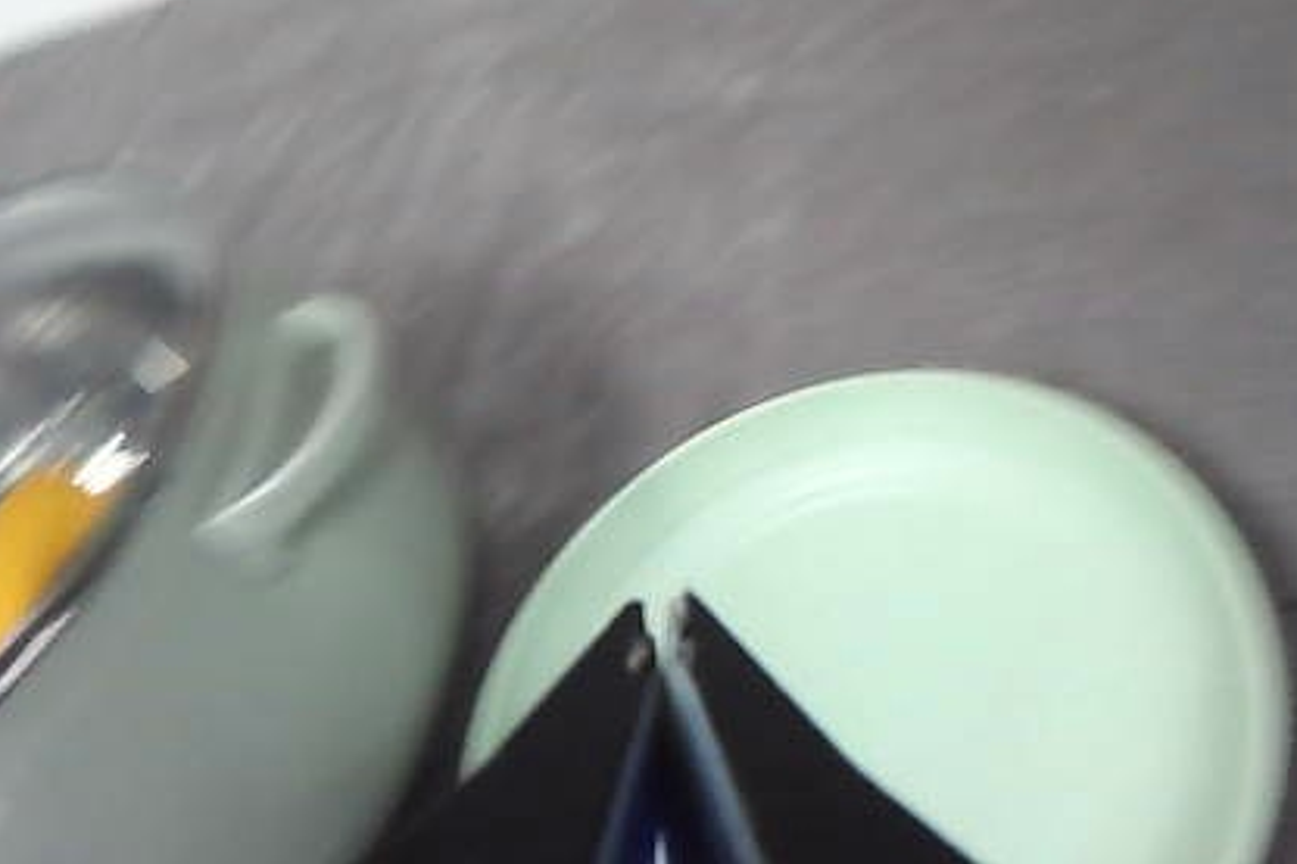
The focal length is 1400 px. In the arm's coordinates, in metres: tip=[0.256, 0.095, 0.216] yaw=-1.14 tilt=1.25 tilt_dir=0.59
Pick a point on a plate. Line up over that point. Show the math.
Plate: at (983, 619)
Where the gripper would land: below the picture
Error right in the picture ≈ 0.004 m
Error up in the picture ≈ 0.142 m
Picture right, in the arm's axes = (cos(yaw), sin(yaw)) = (cos(-1.14), sin(-1.14)) = (0.418, -0.909)
Picture up, in the arm's axes = (-sin(yaw), cos(yaw)) = (0.909, 0.418)
Move = error right · picture right + error up · picture up = 0.004 · (0.418, -0.909) + 0.142 · (0.909, 0.418) = (0.131, 0.056) m
Goal = tip + move = (0.256, 0.095) + (0.131, 0.056) = (0.387, 0.151) m
Length of the move = √(0.131² + 0.056²) = 0.142 m
Lined up before the move (within 0.02 m)? 0.142 ≥ 0.02, so no
